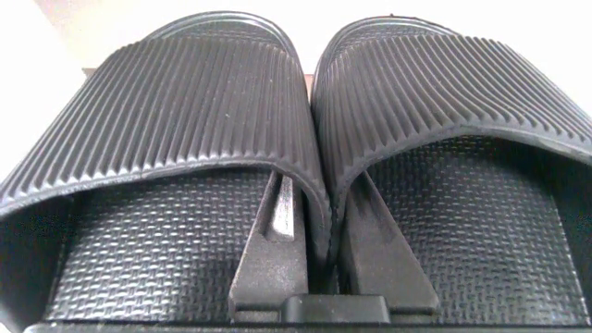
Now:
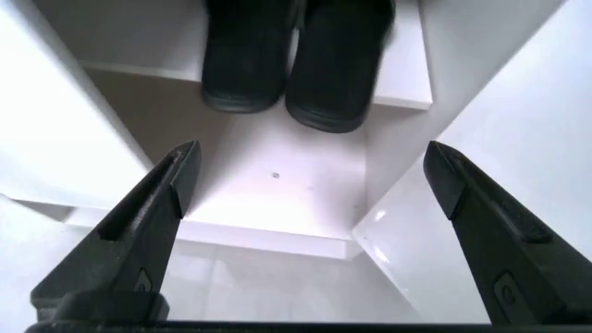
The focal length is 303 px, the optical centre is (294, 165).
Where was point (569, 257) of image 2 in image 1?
on the gripper
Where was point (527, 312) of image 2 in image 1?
on the gripper
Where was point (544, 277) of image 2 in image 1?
on the gripper
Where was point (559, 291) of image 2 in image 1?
on the gripper
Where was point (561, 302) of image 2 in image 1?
on the gripper
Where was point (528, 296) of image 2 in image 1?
on the gripper
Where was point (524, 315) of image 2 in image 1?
on the gripper
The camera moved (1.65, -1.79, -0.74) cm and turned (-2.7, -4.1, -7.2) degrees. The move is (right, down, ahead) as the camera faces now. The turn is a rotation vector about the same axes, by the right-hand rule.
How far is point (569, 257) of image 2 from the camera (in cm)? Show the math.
Match in image 1: it moves with the camera, so can't triangulate
Depth by eye ≈ 7.1 cm
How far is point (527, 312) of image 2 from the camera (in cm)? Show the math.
Match in image 1: it moves with the camera, so can't triangulate
Depth by eye ≈ 7.2 cm
